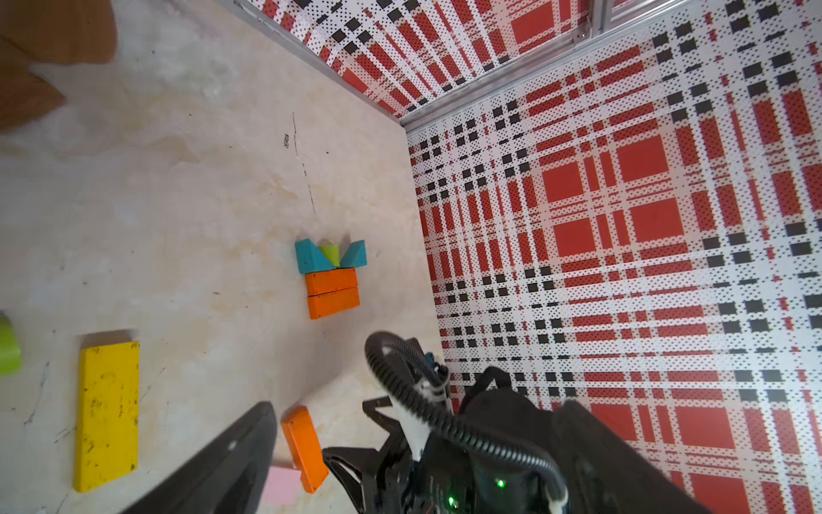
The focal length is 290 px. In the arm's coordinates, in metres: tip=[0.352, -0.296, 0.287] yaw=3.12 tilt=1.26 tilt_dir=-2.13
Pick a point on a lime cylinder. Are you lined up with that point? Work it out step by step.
Lime cylinder: at (330, 251)
Where the gripper would land if it went straight down: (124, 418)
Error right in the picture ≈ 0.161 m
Error up in the picture ≈ 0.201 m
Picture right, in the arm's axes = (cos(yaw), sin(yaw)) = (cos(3.12), sin(3.12)) = (-1.000, 0.022)
Picture up, in the arm's axes = (-sin(yaw), cos(yaw)) = (-0.022, -1.000)
Move = error right * picture right + error up * picture up = 0.161 * (-1.000, 0.022) + 0.201 * (-0.022, -1.000) = (-0.165, -0.197) m
Target = tip + move = (0.352, -0.296) + (-0.165, -0.197) = (0.187, -0.493) m
Distance to move = sqrt((-0.165)^2 + (-0.197)^2) = 0.257 m
Lined up (within 0.02 m)? 0.257 >= 0.02, so no
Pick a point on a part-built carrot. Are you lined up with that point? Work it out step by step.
Part-built carrot: at (330, 281)
Where the gripper would land if it went straight down: (124, 418)
Error right in the picture ≈ 0.170 m
Error up in the picture ≈ 0.160 m
Picture right, in the arm's axes = (cos(yaw), sin(yaw)) = (cos(3.12), sin(3.12)) = (-1.000, 0.022)
Picture up, in the arm's axes = (-sin(yaw), cos(yaw)) = (-0.022, -1.000)
Move = error right * picture right + error up * picture up = 0.170 * (-1.000, 0.022) + 0.160 * (-0.022, -1.000) = (-0.174, -0.156) m
Target = tip + move = (0.352, -0.296) + (-0.174, -0.156) = (0.178, -0.452) m
Distance to move = sqrt((-0.174)^2 + (-0.156)^2) = 0.234 m
Lined up (within 0.02 m)? 0.234 >= 0.02, so no
